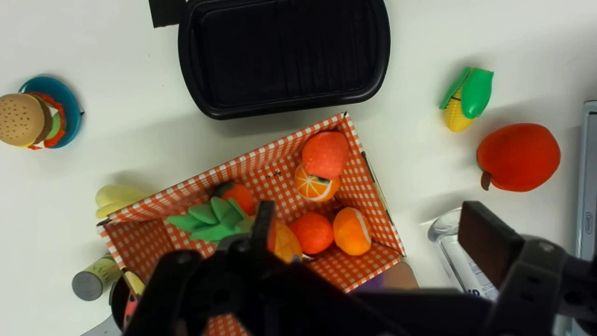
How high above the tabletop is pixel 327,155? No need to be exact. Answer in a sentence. It's 4 in up.
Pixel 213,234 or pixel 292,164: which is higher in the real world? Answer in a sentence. Pixel 213,234 is higher.
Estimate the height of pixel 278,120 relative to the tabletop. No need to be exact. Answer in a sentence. It's 0 in up.
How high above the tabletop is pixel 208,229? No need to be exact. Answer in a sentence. Its height is 6 in.
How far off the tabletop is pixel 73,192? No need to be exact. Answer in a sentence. It's 0 in up.
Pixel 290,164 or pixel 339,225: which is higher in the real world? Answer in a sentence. Pixel 339,225 is higher.
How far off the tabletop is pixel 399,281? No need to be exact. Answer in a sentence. Its height is 1 in.
